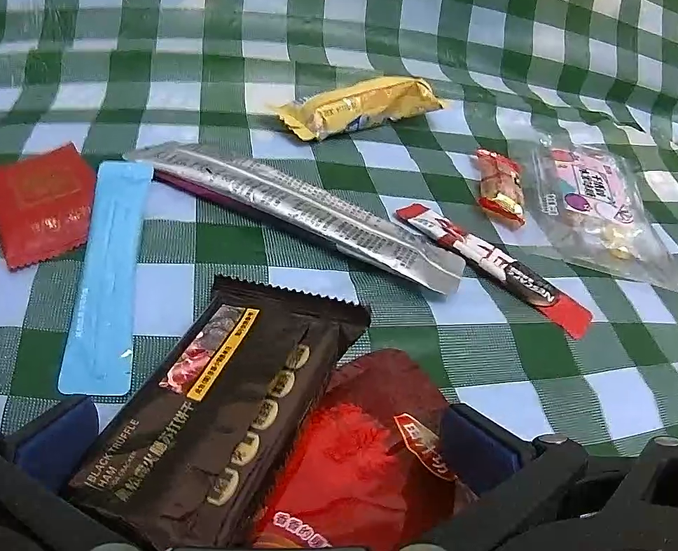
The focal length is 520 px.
What's the z-distance of the surface at [407, 247] from the camera?
A. 6 cm
B. 44 cm
C. 11 cm
D. 22 cm
Answer: D
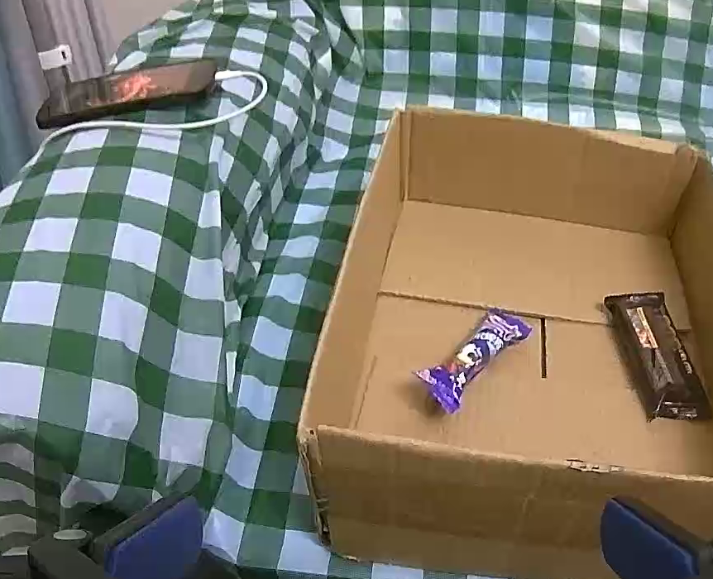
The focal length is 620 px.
What's the z-distance of the surface at [699, 194] from the camera?
A. 69 cm
B. 23 cm
C. 48 cm
D. 33 cm
Answer: C
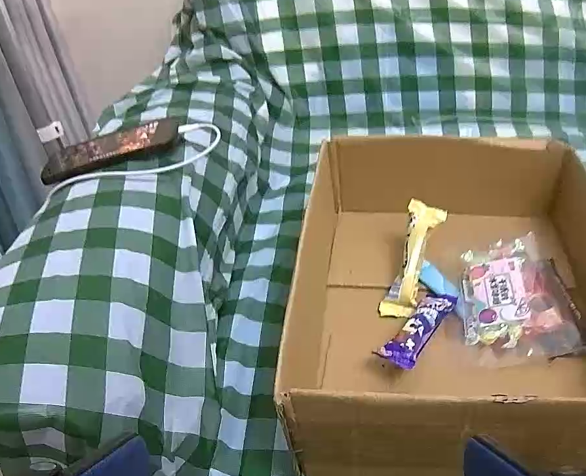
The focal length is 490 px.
What's the z-distance of the surface at [316, 81] from the camera?
A. 251 cm
B. 170 cm
C. 115 cm
D. 78 cm
Answer: D
